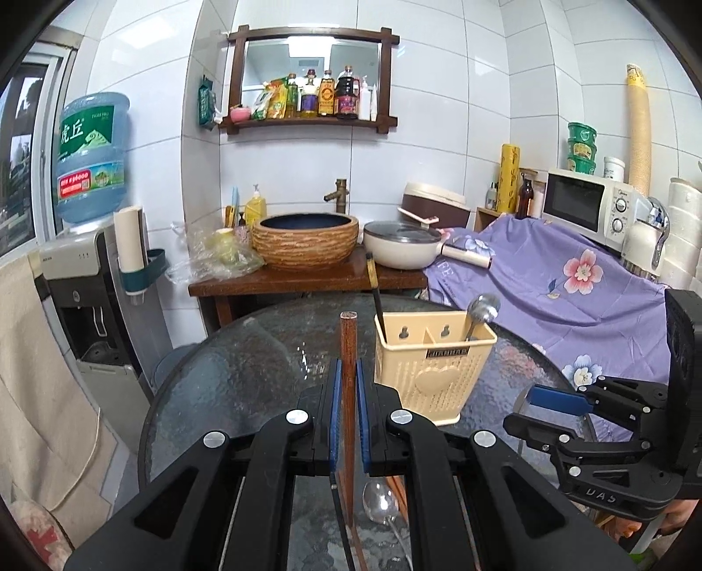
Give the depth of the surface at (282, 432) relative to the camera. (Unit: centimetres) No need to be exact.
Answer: 7 centimetres
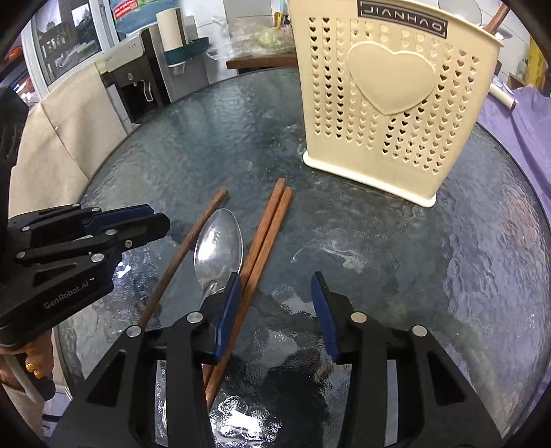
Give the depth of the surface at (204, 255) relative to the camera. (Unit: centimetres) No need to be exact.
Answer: 13 centimetres
